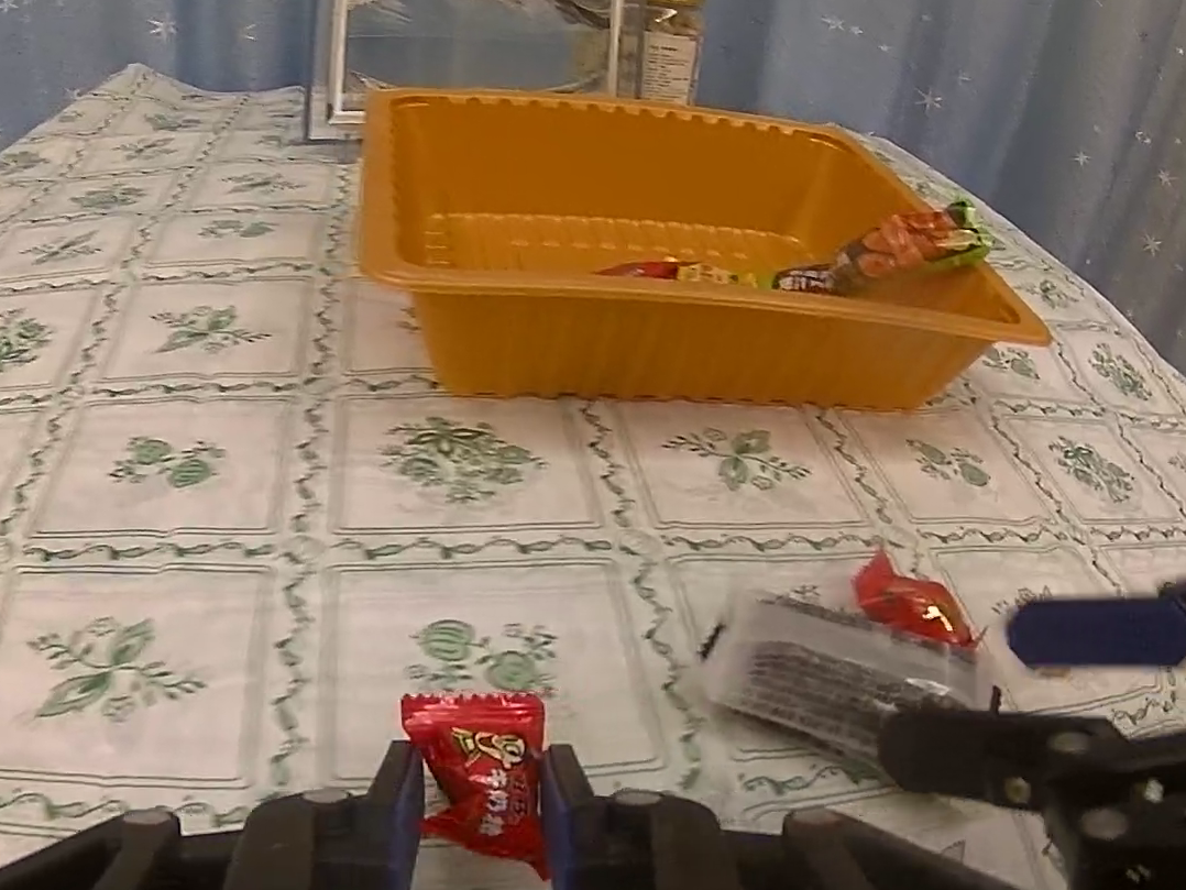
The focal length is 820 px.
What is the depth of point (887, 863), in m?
0.081
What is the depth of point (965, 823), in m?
0.185
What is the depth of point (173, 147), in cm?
48.9
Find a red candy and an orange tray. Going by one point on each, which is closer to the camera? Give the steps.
Red candy: pixel (480, 747), depth ≈ 15.5 cm
Orange tray: pixel (497, 206), depth ≈ 40.2 cm
Depths: 15.5 < 40.2
Answer: red candy
